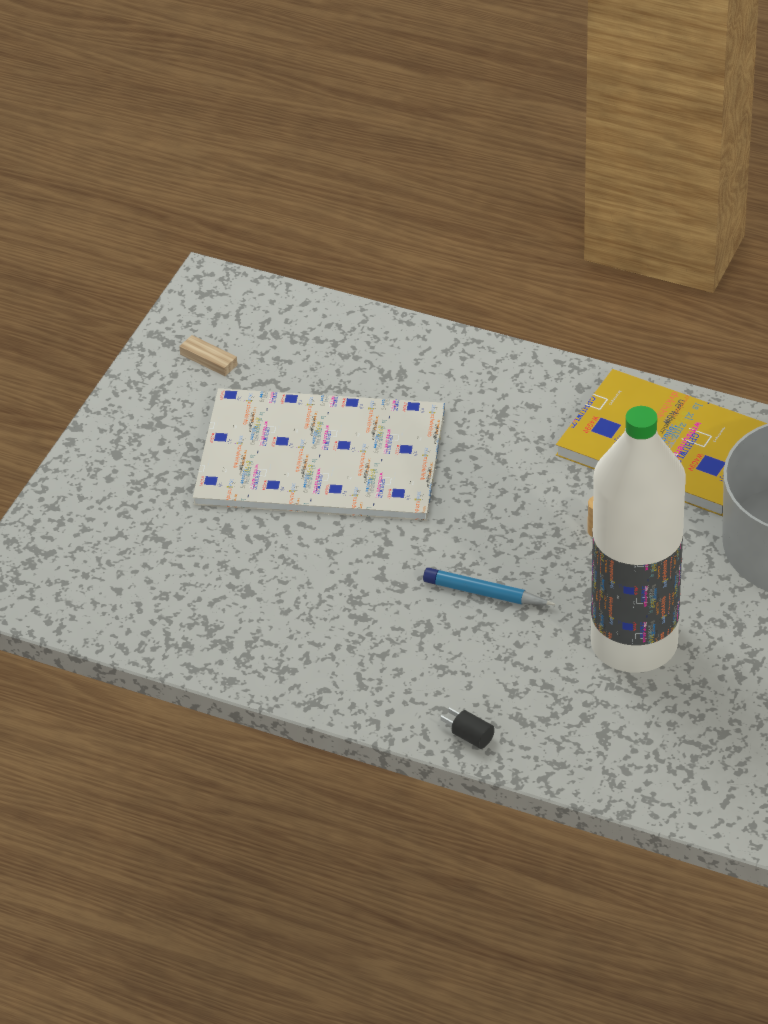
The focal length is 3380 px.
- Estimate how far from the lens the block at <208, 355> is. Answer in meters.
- approximately 3.71 meters
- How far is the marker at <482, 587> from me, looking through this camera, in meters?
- approximately 3.45 meters
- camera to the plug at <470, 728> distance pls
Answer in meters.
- approximately 3.30 meters
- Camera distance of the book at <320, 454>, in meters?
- approximately 3.59 meters
